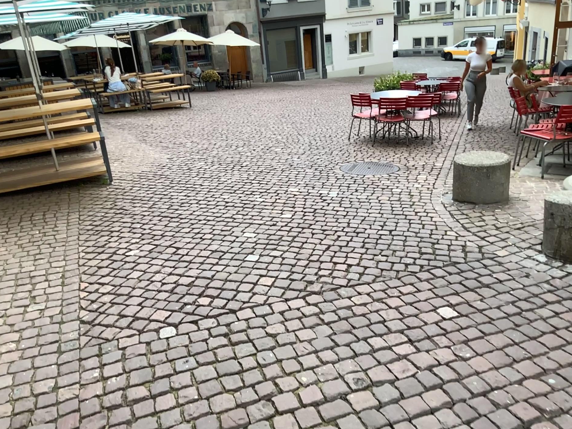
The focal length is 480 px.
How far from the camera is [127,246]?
3866mm

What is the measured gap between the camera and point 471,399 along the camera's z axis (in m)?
2.02

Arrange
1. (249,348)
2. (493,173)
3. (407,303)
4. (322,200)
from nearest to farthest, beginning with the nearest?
1. (249,348)
2. (407,303)
3. (493,173)
4. (322,200)

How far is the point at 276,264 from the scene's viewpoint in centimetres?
340

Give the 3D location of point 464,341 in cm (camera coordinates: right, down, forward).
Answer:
(89, 63, 241)

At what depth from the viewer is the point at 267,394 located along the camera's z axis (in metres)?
2.12

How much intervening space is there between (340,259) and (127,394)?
1749 millimetres

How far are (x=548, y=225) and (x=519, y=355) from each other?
4.28 ft

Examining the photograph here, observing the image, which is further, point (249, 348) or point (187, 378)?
point (249, 348)

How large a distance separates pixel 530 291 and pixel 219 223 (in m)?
2.50

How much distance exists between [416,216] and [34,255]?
318 cm

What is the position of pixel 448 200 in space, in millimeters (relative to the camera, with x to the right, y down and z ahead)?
(1567, -136, 4702)

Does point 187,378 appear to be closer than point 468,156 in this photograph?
Yes

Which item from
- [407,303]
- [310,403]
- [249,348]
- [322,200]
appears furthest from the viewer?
[322,200]

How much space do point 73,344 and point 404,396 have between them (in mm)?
1725

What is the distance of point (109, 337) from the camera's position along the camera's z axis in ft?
8.60

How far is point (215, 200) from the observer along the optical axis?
16.3 feet

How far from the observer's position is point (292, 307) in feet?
9.27

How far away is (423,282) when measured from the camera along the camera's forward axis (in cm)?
305

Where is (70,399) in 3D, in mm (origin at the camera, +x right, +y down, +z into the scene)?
(-972, 836, 2177)

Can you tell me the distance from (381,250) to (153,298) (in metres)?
1.65

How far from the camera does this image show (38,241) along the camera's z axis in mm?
4094

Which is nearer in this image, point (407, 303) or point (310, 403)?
point (310, 403)
